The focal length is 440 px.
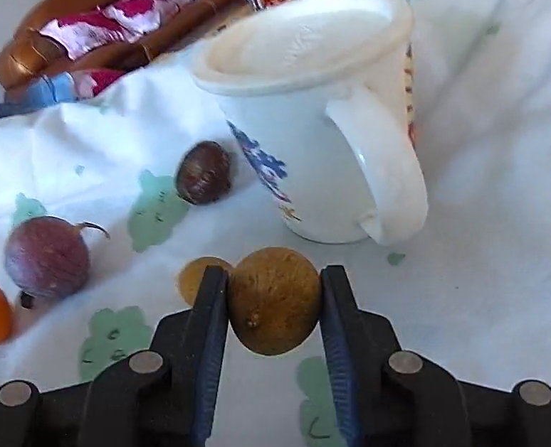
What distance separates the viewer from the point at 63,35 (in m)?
2.109

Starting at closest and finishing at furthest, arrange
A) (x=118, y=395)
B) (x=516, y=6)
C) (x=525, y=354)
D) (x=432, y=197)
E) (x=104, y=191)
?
(x=118, y=395) → (x=525, y=354) → (x=432, y=197) → (x=516, y=6) → (x=104, y=191)

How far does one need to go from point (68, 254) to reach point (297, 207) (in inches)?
5.01

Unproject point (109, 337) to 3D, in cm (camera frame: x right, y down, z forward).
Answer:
(-8.3, 6.0, 20.7)

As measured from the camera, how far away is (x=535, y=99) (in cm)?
19.4

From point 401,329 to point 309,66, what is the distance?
0.355 feet

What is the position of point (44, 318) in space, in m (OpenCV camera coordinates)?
(-0.134, 0.060, 0.229)

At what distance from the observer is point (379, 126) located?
0.141 metres

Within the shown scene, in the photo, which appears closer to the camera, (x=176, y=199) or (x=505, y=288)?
(x=505, y=288)

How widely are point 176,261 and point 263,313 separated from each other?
0.449 ft

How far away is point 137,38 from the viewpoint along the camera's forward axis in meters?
2.223

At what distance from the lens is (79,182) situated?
29.9cm

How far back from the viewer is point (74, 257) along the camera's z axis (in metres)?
0.225

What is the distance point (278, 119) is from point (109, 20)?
8.465 ft

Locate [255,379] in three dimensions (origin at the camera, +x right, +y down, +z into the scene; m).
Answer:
(-0.008, 0.064, 0.171)

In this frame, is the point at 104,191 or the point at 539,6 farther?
the point at 104,191

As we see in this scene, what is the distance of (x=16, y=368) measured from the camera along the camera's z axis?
20.4 centimetres

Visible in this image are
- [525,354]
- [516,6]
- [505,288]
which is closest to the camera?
[525,354]

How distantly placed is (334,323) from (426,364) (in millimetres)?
26

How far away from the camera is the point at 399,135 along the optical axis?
141mm

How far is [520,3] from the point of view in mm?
230

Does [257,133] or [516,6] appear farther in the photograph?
[516,6]

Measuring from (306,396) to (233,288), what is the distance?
6.9 cm
